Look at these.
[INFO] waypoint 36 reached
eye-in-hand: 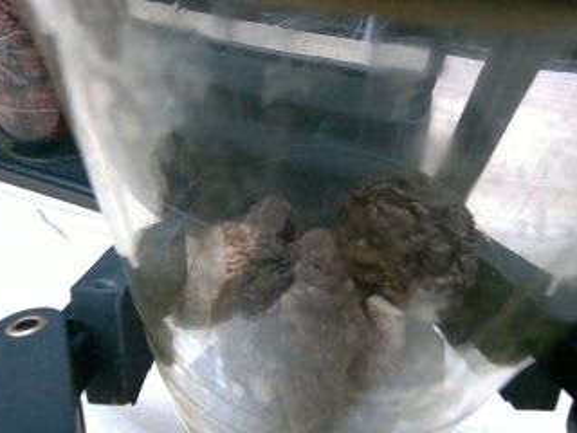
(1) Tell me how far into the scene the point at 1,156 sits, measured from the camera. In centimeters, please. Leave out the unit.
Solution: 20.1
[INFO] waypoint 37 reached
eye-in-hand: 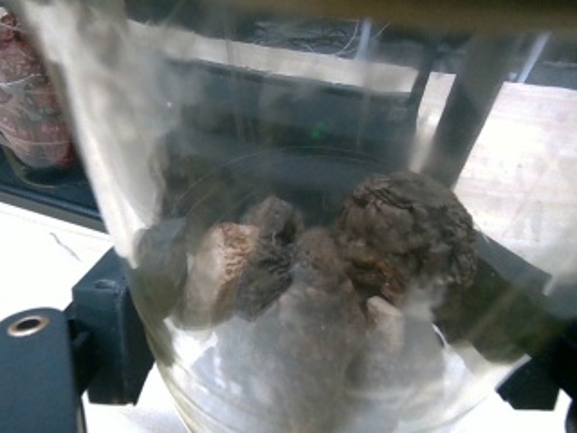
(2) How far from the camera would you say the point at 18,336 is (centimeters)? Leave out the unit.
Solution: 5.9
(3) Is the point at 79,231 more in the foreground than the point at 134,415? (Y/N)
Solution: N
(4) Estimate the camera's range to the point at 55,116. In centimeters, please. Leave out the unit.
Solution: 19.1
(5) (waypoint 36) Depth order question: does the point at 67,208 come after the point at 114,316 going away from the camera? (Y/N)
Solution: Y
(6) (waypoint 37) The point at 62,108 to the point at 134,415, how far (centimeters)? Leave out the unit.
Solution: 14.4
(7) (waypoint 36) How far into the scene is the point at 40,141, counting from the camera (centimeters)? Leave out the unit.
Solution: 19.6
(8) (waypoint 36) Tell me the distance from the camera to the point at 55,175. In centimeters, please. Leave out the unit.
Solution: 19.3
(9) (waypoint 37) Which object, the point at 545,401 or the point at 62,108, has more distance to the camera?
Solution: point at 62,108
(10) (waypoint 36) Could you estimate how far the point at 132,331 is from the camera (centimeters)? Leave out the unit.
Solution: 7.1
